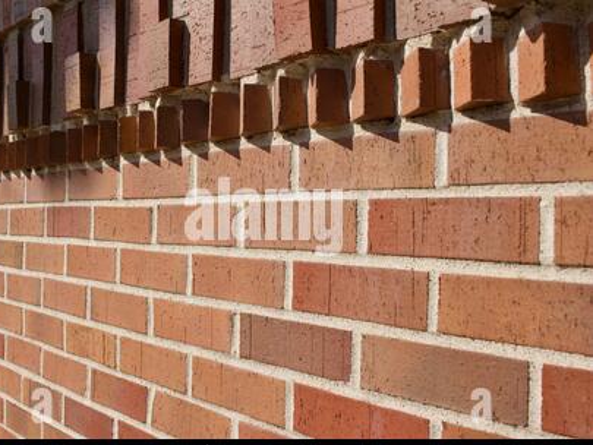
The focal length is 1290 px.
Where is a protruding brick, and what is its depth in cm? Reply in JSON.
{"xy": [548, 63], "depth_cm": 111.6}
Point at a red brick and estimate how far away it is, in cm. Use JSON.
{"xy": [445, 376], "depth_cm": 122.2}
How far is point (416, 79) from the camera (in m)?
1.23
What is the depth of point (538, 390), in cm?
114.1
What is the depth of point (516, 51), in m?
1.16
